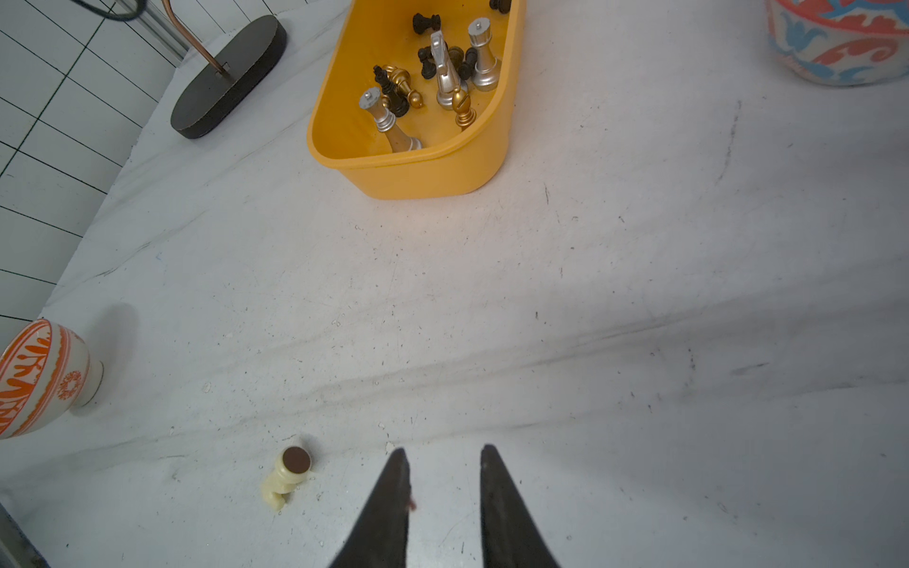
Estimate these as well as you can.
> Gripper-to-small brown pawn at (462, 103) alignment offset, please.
right 0.012 metres, then up 0.094 metres
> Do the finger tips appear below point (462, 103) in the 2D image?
yes
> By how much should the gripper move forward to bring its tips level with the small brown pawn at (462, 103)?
0.195 metres
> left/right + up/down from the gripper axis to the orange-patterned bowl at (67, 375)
left 0.376 metres, then down 0.131 metres
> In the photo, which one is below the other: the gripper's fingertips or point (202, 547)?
point (202, 547)
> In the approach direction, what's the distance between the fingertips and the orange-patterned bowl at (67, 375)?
0.180 metres
